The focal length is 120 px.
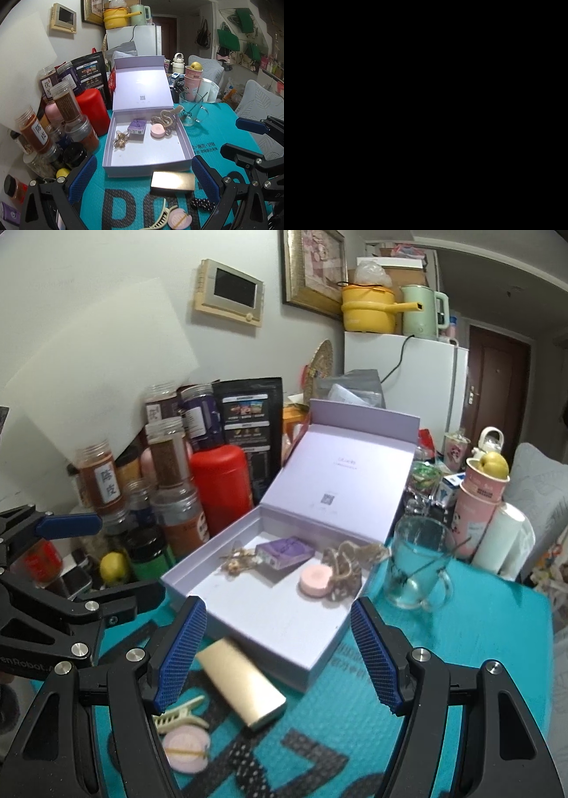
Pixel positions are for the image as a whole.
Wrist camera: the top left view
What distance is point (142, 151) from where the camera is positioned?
1.077 ft

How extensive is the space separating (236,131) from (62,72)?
676 mm

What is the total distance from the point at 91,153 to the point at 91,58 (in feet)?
1.115

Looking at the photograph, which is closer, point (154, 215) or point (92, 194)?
point (154, 215)

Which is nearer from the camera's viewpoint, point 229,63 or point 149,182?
point 149,182

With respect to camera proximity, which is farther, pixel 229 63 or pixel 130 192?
pixel 229 63

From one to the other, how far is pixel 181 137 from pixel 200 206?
0.210m

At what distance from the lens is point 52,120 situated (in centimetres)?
27.7

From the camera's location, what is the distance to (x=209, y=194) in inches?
2.40

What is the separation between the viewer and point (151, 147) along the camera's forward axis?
0.339 m

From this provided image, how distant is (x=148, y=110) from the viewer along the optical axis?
41.3 cm

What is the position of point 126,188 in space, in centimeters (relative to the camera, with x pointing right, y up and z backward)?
(-4.0, -17.9, -24.0)

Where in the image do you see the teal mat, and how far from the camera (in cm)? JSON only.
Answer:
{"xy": [219, 145], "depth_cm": 31.9}

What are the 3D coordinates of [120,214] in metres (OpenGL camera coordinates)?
(-0.050, -0.221, -0.183)

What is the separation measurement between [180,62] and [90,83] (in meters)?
0.730

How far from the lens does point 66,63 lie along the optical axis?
0.951 ft

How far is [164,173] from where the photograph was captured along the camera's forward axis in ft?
0.761

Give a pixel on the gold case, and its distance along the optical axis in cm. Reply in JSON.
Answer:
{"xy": [173, 183], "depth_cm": 21.1}

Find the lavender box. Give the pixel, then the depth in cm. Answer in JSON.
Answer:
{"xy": [187, 145], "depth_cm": 28.9}

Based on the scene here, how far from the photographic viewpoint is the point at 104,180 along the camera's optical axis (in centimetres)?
25.6
